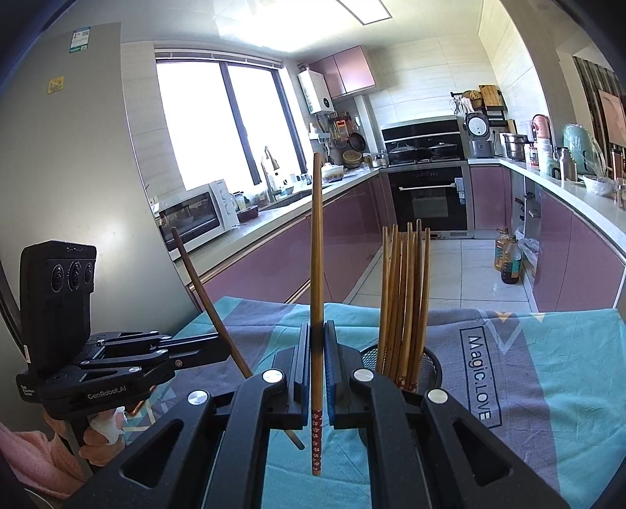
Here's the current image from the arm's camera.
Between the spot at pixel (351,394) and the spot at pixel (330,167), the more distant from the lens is the spot at pixel (330,167).
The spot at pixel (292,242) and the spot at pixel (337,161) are 1.73m apart.
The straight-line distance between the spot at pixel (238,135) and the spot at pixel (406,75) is 1.96m.
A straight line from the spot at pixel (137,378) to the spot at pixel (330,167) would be 2.13m long.
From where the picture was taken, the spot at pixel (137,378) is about 0.09m away.
